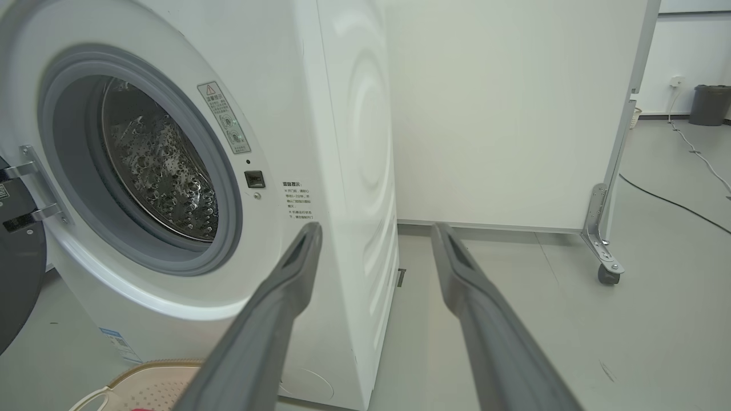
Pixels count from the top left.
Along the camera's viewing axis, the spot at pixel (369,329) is 50 cm out.
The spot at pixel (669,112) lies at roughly 232 cm from the camera.
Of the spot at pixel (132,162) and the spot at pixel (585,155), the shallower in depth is the spot at pixel (132,162).
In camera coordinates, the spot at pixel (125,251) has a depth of 45 cm.
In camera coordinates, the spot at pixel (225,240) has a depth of 38 cm.
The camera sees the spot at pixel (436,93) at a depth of 77 cm.
